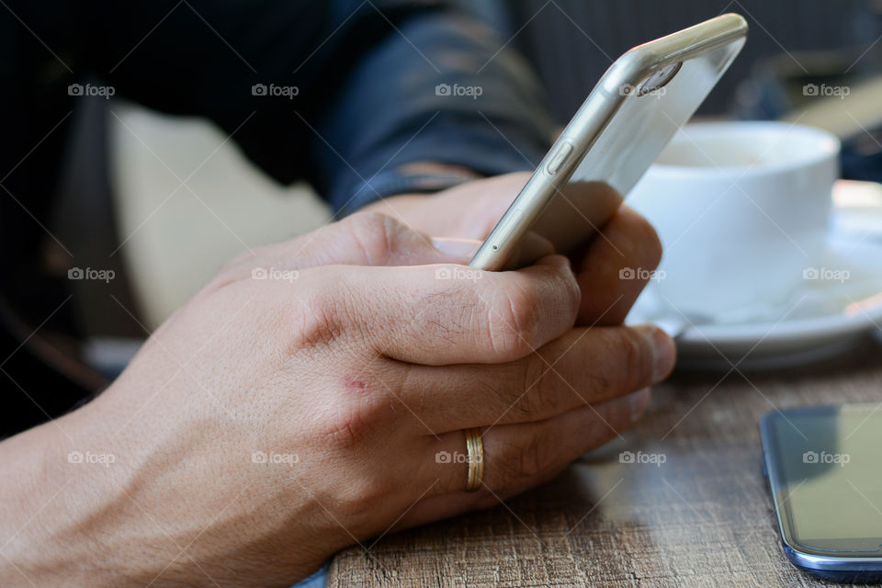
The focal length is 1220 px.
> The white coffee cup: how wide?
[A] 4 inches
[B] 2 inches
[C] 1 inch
A
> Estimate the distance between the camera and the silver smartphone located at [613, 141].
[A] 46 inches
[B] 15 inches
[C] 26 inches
B
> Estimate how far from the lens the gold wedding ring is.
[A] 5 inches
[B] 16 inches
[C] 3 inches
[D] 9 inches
B
